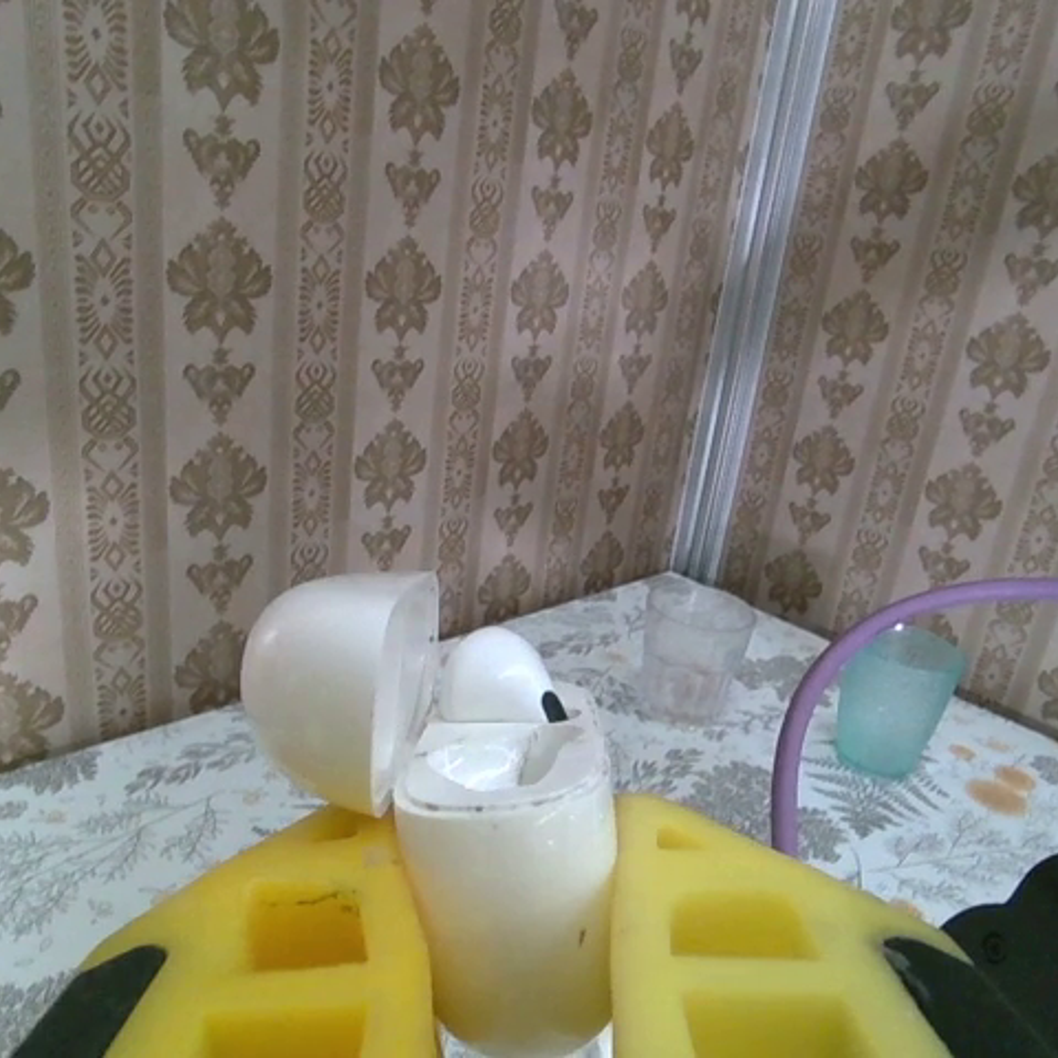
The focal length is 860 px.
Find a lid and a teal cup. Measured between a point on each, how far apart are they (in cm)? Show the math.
Lid: pixel (342, 649), depth ≈ 7.7 cm
Teal cup: pixel (902, 682), depth ≈ 59.0 cm
Offset in the image plane ≈ 30.1 cm
Depth offset = 59.0 − 7.7 = 51.3 cm
Total distance = √(offset in the image plane² + depth offset²) = √(30.1² + 51.3²) = 59.5 cm
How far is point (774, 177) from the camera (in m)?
0.849
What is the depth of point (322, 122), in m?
0.544
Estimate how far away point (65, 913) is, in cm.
42.5
